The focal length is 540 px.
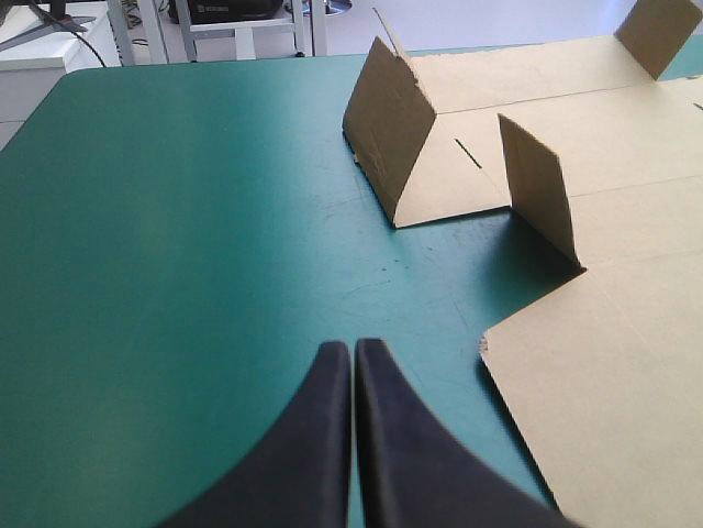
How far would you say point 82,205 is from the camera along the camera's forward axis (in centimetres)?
47.4

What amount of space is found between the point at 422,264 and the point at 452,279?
1.01 inches

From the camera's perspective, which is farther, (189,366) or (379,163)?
(379,163)

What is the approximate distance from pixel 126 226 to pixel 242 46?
241.8cm

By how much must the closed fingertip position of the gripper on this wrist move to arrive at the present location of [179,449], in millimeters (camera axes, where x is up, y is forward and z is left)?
(-81, 170, 90)

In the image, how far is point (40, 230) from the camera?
1.465 ft

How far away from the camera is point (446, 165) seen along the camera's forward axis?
50.6 centimetres

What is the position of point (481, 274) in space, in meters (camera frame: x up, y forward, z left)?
(-0.027, 0.389, -0.096)

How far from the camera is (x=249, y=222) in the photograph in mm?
447

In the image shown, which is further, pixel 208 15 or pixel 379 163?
pixel 208 15

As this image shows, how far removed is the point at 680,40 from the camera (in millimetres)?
594

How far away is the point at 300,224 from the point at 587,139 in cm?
30.1

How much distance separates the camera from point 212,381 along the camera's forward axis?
1.061 feet

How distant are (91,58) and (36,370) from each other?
4.543ft

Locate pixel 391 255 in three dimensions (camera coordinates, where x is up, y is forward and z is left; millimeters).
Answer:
(-14, 408, -33)

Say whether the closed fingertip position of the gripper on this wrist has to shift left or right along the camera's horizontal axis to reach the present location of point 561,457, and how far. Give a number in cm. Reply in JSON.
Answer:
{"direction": "right", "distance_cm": 10.8}

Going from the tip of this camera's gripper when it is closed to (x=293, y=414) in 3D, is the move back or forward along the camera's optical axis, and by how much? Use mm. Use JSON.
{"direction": "back", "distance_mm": 34}

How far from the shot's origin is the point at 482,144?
53.5 centimetres

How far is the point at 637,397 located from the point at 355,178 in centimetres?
28.3

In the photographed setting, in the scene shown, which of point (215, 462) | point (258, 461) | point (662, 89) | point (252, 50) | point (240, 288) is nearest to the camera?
point (258, 461)

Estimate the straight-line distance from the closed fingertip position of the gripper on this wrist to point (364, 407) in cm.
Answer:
2.8

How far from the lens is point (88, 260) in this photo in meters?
0.415

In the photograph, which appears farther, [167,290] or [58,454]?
[167,290]

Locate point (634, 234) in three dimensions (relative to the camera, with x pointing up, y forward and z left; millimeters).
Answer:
(2, 418, -219)

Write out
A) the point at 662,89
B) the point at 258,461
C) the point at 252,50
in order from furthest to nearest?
1. the point at 252,50
2. the point at 662,89
3. the point at 258,461

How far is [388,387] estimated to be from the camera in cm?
9.3

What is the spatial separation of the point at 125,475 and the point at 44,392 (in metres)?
0.083
